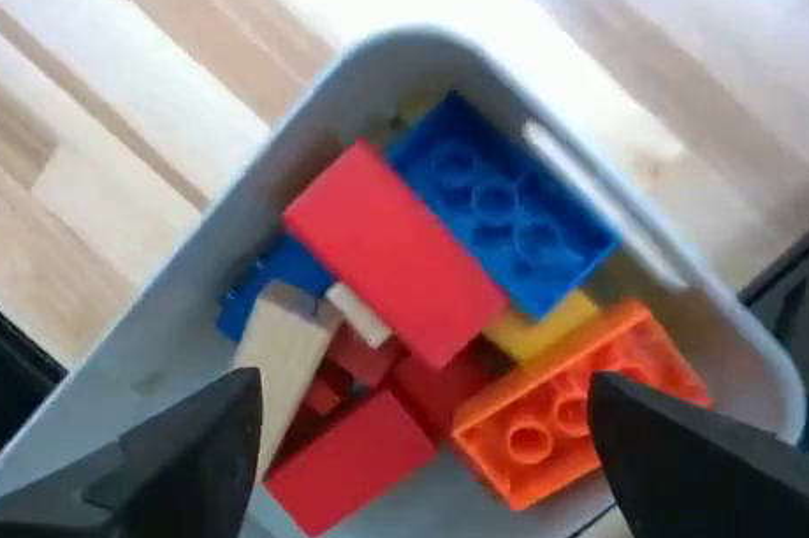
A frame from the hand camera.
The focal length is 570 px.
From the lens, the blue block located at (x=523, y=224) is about 15.6 centimetres away.
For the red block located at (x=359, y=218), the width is 2.8 centimetres.
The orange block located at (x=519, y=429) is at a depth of 16.8 centimetres.
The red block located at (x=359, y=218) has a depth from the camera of 14.7 centimetres.
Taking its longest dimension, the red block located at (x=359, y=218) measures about 5.8 centimetres.
